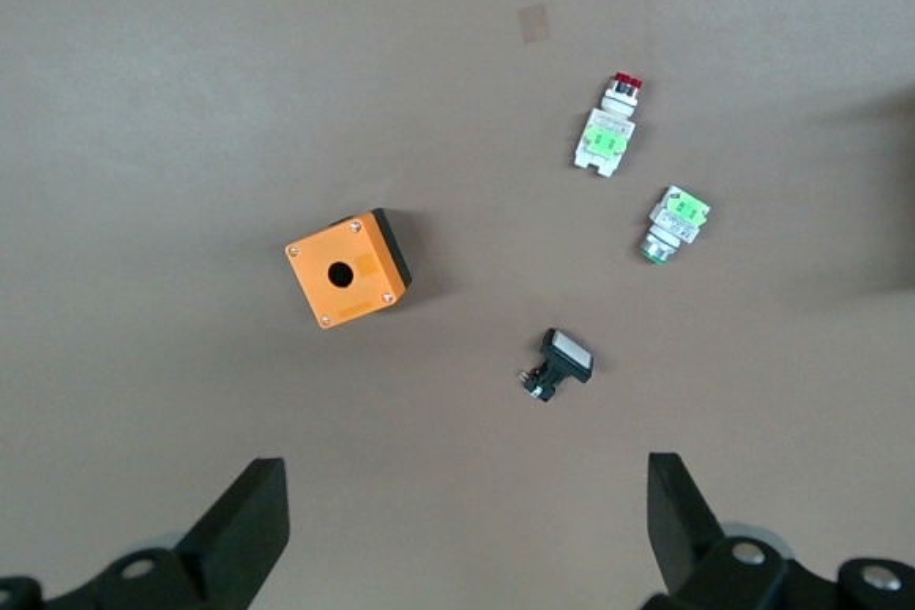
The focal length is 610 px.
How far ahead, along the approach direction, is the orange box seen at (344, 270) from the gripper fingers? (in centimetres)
Roughly 35.4 centimetres ahead of the tips.
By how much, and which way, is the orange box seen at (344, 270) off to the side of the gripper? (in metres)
Approximately 0.130 metres left.
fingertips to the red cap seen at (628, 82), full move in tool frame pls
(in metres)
Go 0.107 metres right, 0.159 metres up and 0.349 metres forward.
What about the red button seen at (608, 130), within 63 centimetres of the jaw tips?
yep
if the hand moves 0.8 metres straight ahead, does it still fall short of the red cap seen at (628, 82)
nope
